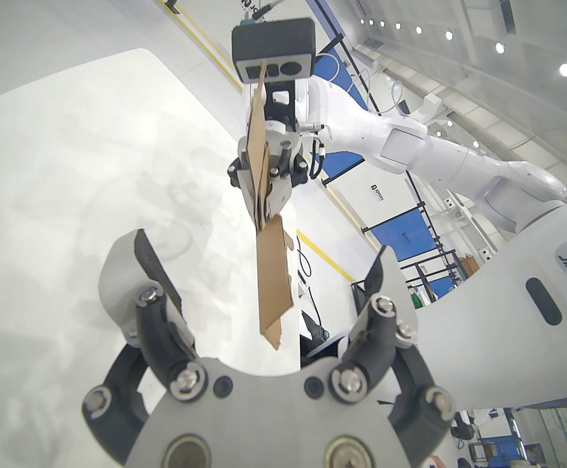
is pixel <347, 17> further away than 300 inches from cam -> Nope
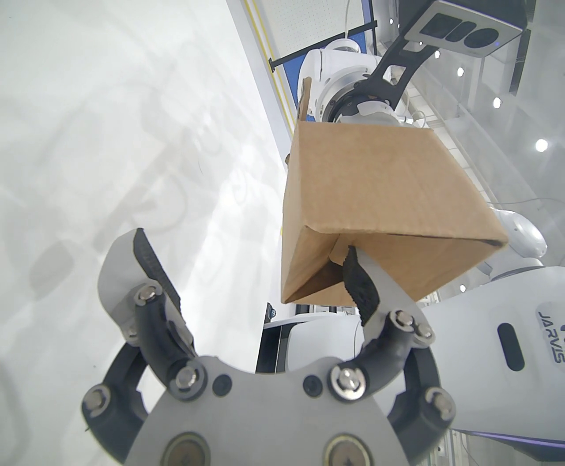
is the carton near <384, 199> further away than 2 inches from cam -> Yep
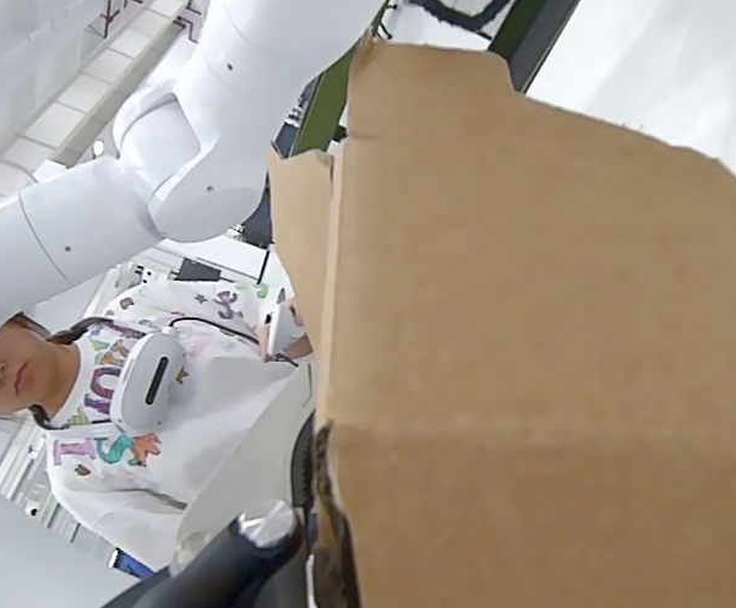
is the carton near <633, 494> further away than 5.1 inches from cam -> Nope
